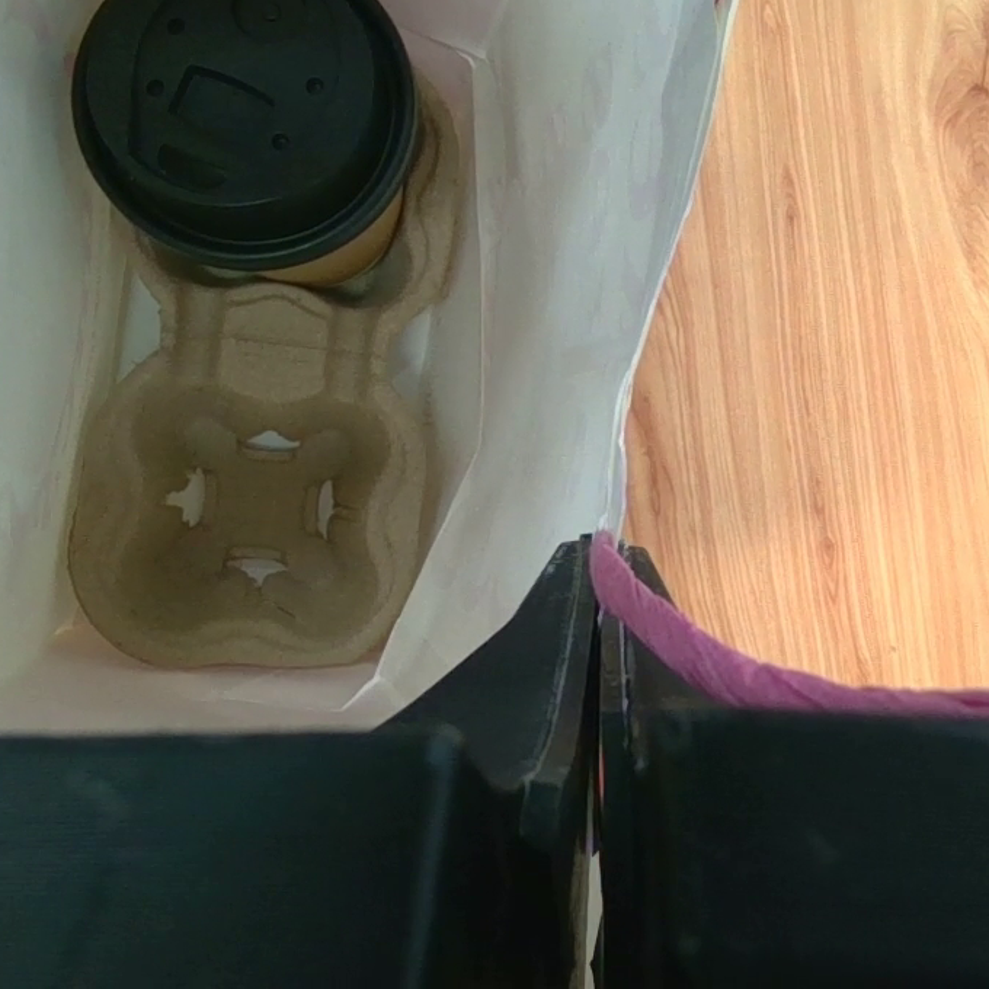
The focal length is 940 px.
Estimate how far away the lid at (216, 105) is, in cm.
24.1
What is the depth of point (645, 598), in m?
0.118
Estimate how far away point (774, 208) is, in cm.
40.8
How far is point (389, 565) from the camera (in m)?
0.324
